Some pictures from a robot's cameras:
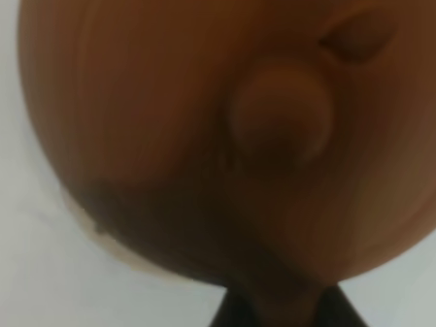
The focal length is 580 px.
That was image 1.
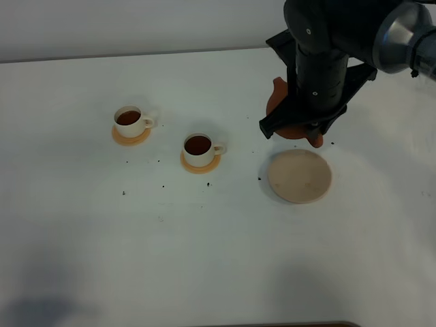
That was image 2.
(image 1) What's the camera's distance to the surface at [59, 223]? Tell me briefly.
Approximately 0.249 m.
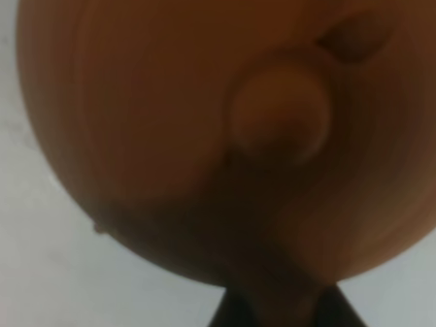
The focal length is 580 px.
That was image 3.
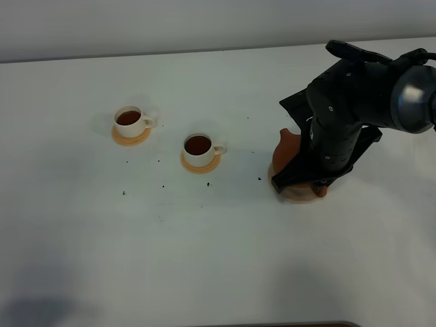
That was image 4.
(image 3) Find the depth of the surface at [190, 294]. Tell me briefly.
I'd estimate 0.187 m.
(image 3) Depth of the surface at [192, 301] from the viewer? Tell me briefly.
0.188 m, roughly.
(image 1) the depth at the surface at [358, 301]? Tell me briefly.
0.268 m or so.
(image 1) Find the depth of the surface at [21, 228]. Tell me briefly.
I'd say 0.248 m.
